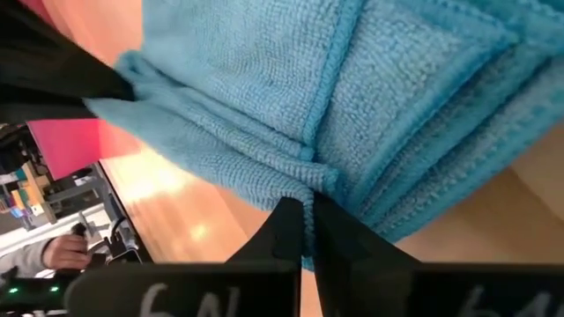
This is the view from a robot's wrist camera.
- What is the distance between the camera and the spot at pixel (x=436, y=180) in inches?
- 3 in
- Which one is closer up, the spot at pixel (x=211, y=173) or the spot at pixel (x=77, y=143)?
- the spot at pixel (x=211, y=173)
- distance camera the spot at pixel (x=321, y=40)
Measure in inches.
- 4 in
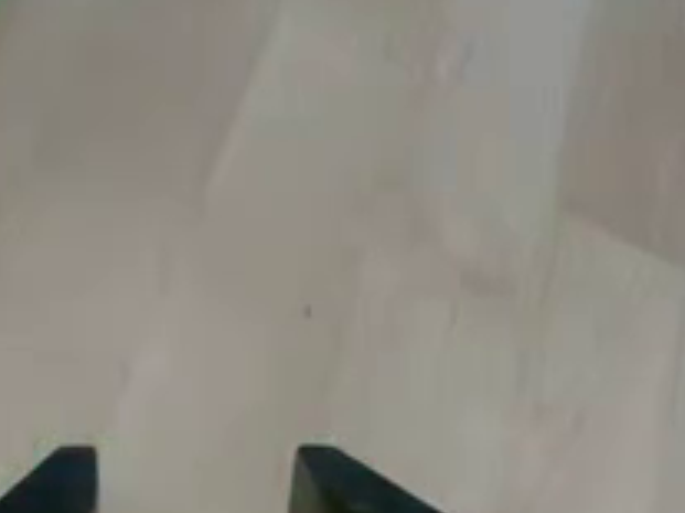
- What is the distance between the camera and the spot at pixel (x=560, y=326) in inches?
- 12 in
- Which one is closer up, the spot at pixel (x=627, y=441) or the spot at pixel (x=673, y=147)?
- the spot at pixel (x=627, y=441)
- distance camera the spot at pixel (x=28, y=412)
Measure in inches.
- 9 in
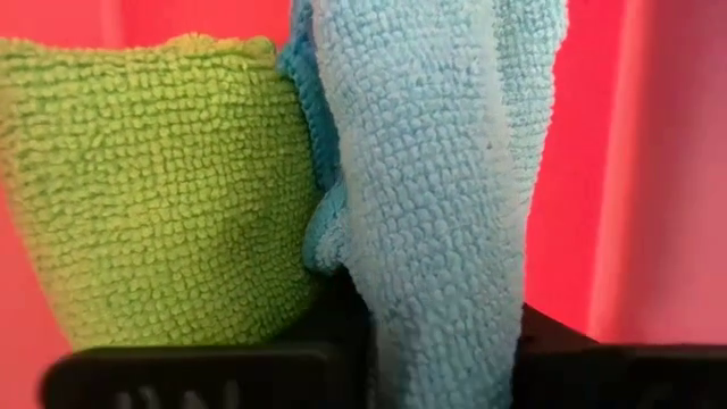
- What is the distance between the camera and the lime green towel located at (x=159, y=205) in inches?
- 3 in
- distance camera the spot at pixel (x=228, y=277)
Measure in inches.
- 3 in
